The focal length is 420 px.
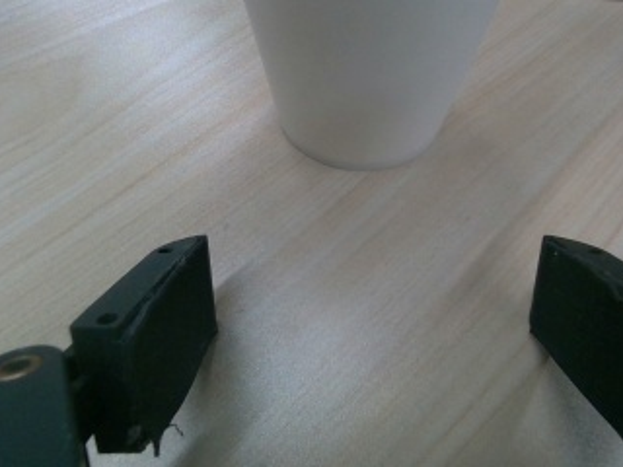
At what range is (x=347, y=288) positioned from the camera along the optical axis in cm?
11.2

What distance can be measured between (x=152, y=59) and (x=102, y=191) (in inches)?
2.39

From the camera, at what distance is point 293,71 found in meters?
0.105

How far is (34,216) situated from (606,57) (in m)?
0.205

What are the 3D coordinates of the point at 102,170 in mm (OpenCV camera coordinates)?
(-67, -20, 139)

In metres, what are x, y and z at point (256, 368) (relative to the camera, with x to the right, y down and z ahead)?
(-0.013, 0.033, 0.104)

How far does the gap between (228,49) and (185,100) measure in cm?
2.9

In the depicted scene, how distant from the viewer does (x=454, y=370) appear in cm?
10.0

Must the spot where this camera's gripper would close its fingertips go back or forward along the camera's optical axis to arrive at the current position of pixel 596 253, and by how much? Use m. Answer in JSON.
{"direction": "back", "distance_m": 0.036}

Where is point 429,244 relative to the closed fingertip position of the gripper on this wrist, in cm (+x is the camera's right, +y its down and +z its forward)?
(1.8, -0.5, 0.5)

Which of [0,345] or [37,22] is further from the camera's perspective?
[37,22]

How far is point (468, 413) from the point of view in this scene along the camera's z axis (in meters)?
0.095

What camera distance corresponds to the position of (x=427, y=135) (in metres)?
0.127

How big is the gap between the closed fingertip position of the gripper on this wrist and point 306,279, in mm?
17

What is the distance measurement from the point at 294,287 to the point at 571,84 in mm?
122

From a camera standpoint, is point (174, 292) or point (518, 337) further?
point (518, 337)

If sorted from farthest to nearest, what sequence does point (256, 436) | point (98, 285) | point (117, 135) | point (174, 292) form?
point (117, 135) > point (98, 285) > point (256, 436) > point (174, 292)

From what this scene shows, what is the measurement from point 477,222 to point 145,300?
0.092 m

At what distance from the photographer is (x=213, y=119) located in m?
0.147

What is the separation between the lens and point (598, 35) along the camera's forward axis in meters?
0.158

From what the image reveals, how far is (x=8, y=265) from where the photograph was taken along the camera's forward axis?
0.406 ft

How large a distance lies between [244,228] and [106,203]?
4.5 cm

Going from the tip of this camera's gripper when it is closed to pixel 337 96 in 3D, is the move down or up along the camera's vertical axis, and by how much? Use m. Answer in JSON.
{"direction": "up", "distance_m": 0.042}

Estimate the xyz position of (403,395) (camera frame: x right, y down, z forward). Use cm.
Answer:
(2.2, 3.8, 9.8)

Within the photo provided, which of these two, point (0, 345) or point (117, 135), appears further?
point (117, 135)

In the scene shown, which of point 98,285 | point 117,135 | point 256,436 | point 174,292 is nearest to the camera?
point 174,292

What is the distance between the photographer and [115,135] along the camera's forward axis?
147 mm
